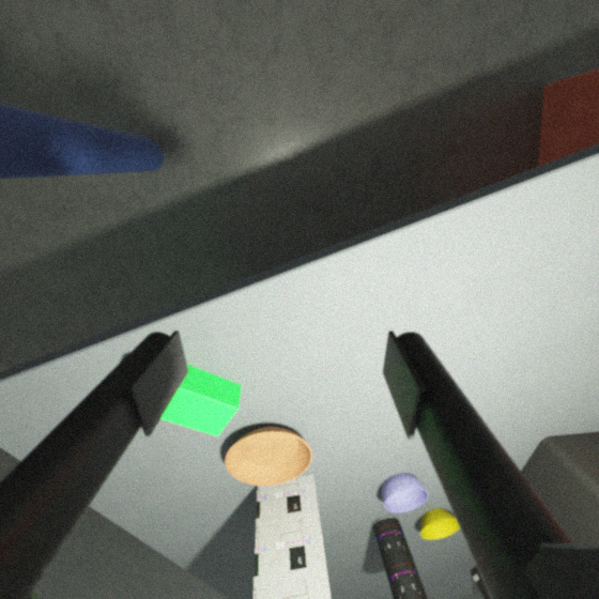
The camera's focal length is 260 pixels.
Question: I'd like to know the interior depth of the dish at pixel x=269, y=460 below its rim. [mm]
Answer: 19

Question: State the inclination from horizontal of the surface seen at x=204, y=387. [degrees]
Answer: 90

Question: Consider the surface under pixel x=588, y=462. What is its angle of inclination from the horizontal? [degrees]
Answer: 90

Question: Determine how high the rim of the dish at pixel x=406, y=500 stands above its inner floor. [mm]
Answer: 24

